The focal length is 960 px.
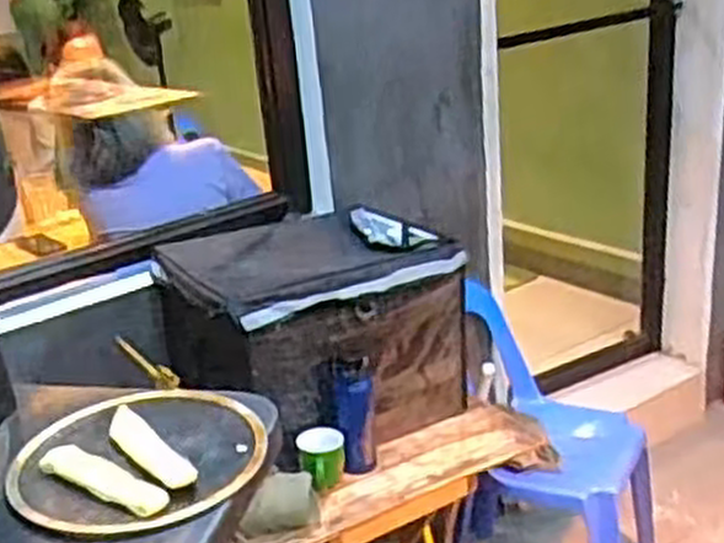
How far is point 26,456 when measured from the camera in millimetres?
922

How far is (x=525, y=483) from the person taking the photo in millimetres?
2129

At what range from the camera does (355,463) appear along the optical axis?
169.1 cm

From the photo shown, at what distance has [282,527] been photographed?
1527 millimetres

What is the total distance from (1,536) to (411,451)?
104.4 centimetres

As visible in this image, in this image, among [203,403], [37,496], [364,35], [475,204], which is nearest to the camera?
[37,496]

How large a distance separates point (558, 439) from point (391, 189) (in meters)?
0.712

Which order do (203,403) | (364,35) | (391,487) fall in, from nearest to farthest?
(203,403) → (391,487) → (364,35)

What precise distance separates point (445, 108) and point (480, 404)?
0.687 m

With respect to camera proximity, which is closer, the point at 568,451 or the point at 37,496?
the point at 37,496

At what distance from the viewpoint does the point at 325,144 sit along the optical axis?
2044 mm

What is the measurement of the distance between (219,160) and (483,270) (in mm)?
693

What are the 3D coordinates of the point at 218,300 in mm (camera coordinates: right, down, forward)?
(-245, 49, 1626)

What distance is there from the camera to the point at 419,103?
2153mm

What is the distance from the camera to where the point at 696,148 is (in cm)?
280.9

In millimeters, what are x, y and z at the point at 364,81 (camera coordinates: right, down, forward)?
(4, -400, 2070)

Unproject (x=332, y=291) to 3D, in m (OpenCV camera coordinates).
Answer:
(-0.052, 0.036, 1.672)

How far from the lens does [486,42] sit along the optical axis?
7.158ft

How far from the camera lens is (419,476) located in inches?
67.04

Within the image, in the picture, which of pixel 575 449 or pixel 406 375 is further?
pixel 575 449

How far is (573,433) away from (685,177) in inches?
36.88

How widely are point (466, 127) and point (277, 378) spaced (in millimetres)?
837

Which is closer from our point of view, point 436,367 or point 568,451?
point 436,367
